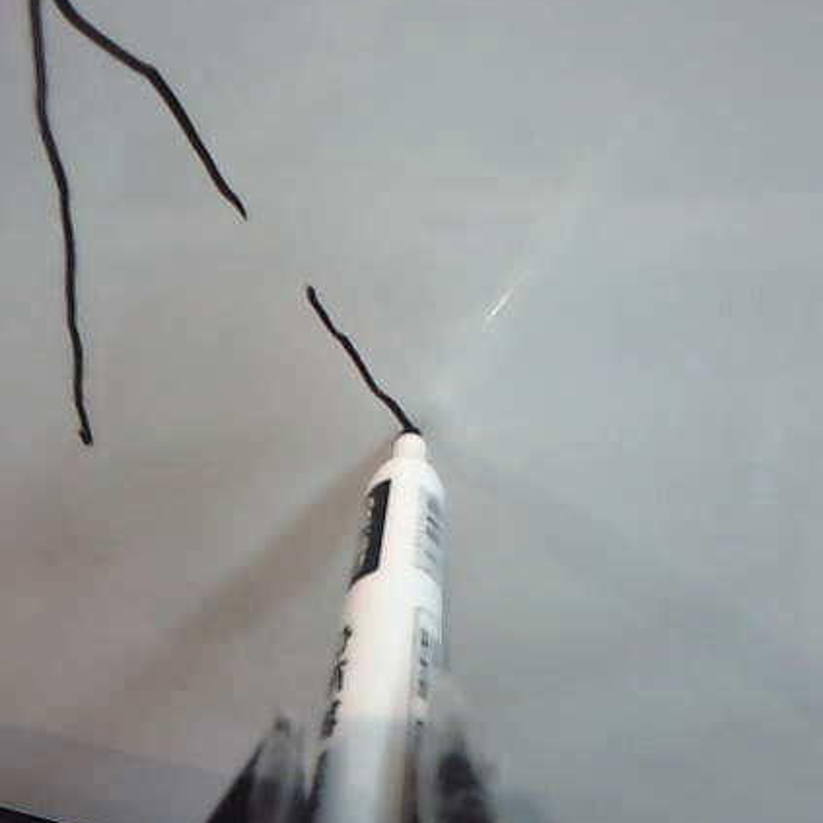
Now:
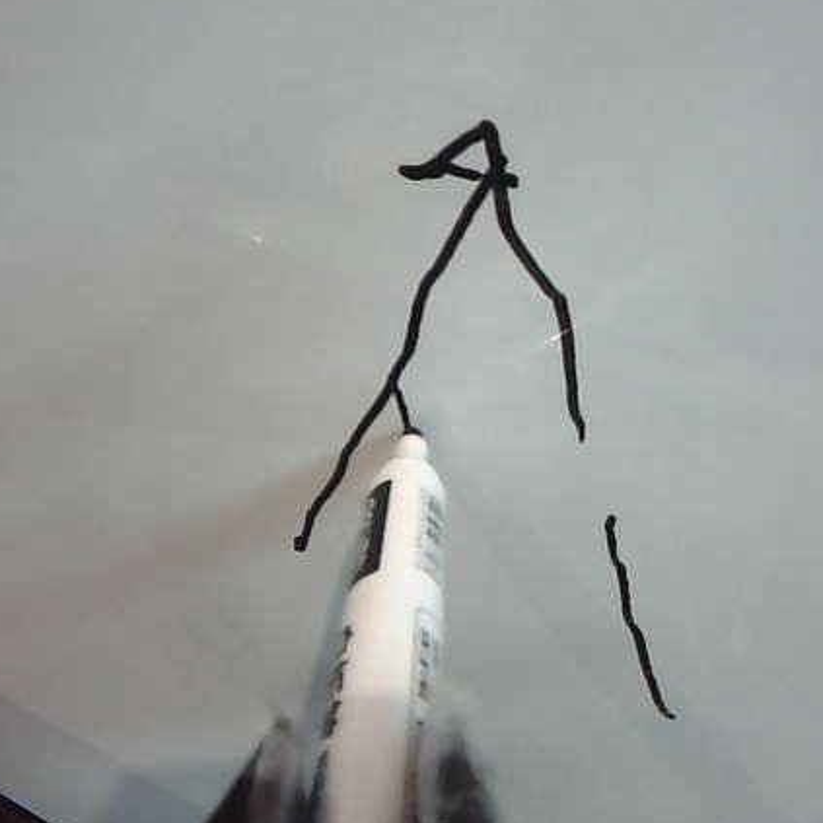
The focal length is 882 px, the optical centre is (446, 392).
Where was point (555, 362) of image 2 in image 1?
[182, 144]
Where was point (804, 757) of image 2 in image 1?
[583, 472]
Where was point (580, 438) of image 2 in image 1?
[243, 215]
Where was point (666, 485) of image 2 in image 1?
[333, 233]
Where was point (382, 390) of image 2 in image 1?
[63, 242]
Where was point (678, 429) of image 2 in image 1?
[313, 168]
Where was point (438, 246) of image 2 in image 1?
[30, 64]
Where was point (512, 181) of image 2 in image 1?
out of view
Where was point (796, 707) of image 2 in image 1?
[550, 421]
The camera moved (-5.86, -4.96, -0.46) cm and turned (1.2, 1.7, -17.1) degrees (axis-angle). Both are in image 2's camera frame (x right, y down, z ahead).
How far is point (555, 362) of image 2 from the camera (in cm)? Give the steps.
Same point in image 1: (182, 144)
Lens distortion: small
With the camera's turn undone = (182, 144) rotated by (-1.2, -1.7, 17.1) degrees = (238, 91)
Shift in x = 238 - 555 = -317 px
Pixels from centre = 238 - 446 = -208 px
Depth = (focal length * move right - pixels from centre * move ahead) / shift = (882 * (-5.86) - (-208) * (-0.46)) / (-317) = (-5168.52 - 95.68) / (-317) = -5264.2 / (-317) = 16.6 cm
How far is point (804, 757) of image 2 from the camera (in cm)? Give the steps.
Same point in image 1: (583, 472)
Lens distortion: small
With the camera's turn undone = (583, 472) rotated by (-1.2, -1.7, 17.1) degrees = (525, 523)
Shift in x = 525 - 804 = -279 px
Pixels from centre = 525 - 446 = 79 px
Depth = (focal length * move right - pixels from centre * move ahead) / shift = (882 * (-5.86) - 79 * (-0.46)) / (-279) = (-5168.52 - (-36.34)) / (-279) = -5132.18 / (-279) = 18.4 cm
